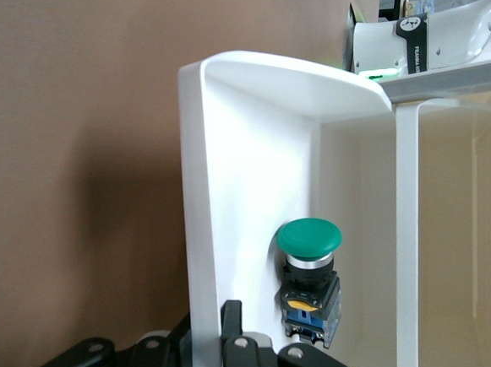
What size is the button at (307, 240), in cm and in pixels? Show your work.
Real span ≈ 4.0 cm
Endpoints: (275, 240), (341, 240)
Span in the image = 341 - 275 = 66 px
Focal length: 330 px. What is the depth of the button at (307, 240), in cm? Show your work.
Depth = focal length * real span / span in the image = 330 * 4.0 / 66 = 20.0 cm
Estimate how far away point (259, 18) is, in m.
0.363
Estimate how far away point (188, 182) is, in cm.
13.3
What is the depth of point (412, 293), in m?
0.198
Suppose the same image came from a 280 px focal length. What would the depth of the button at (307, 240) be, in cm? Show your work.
Depth = focal length * real span / span in the image = 280 * 4.0 / 66 = 17.0 cm
